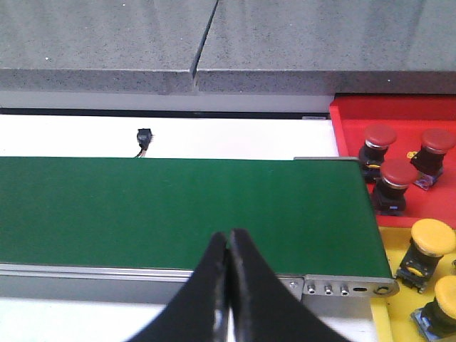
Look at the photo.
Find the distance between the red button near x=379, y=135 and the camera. It's 430 millimeters away.
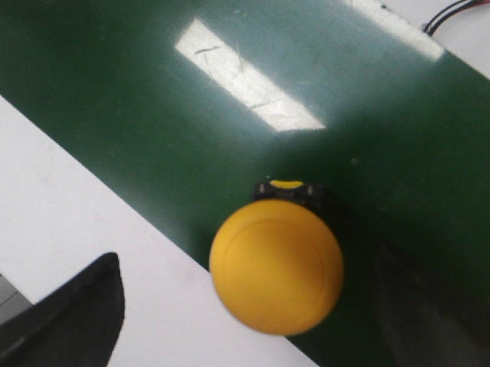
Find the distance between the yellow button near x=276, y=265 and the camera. It's 106 millimeters away.
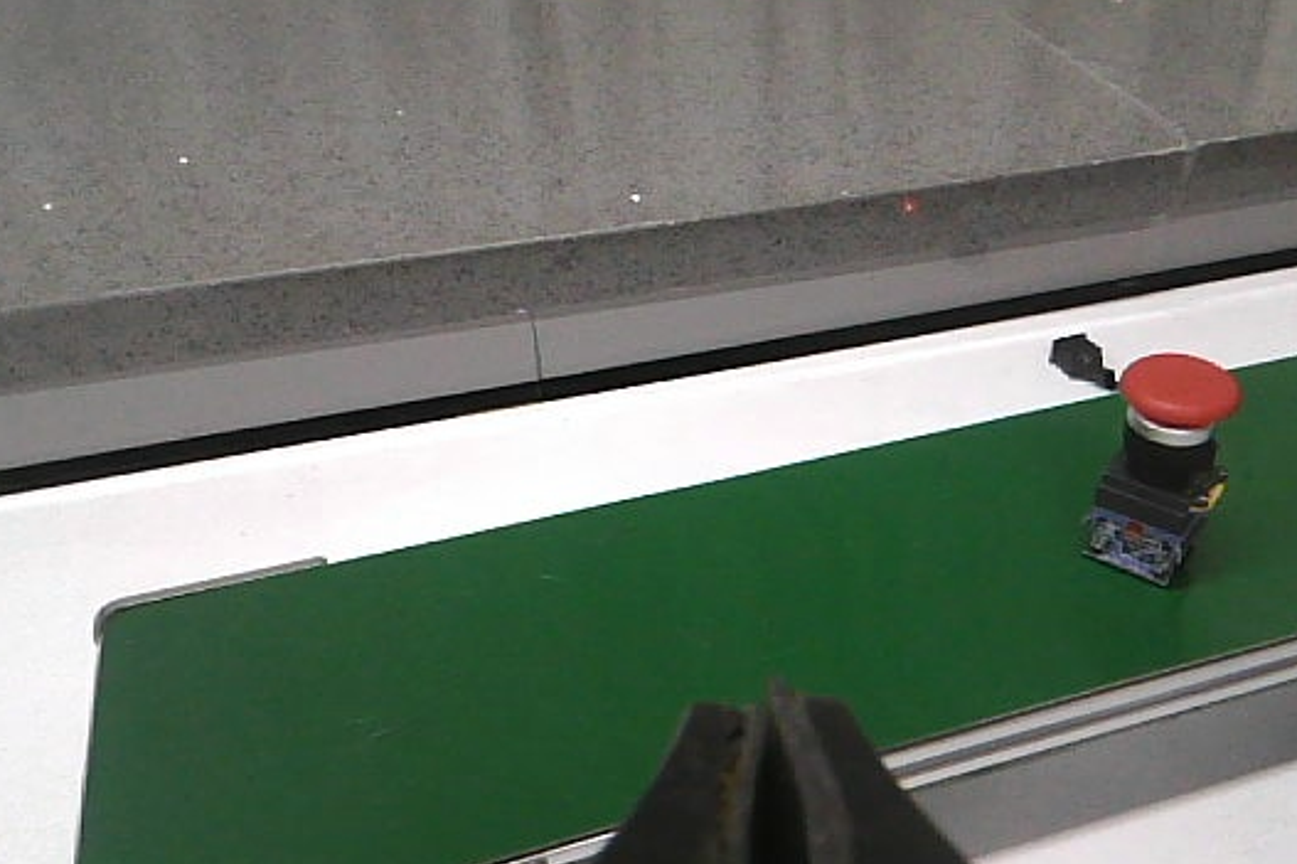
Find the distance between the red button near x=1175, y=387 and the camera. It's 399 millimeters away.
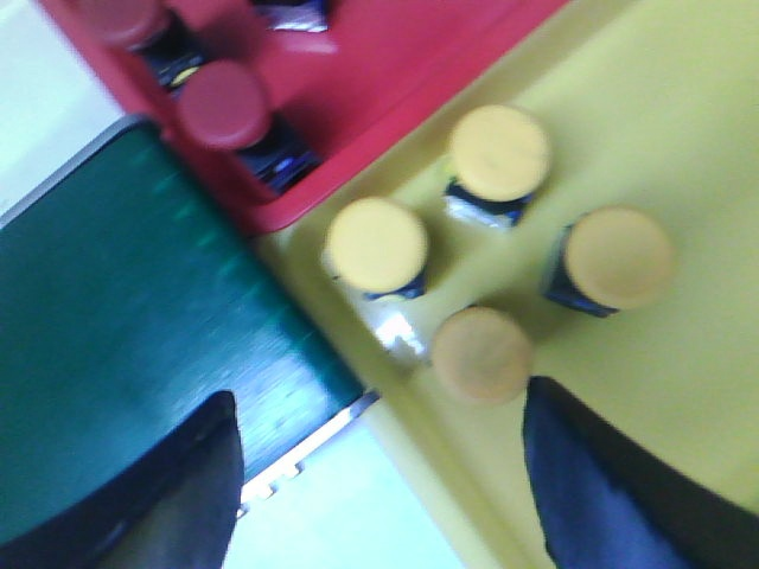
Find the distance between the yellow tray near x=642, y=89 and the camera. It's 294 millimeters away.
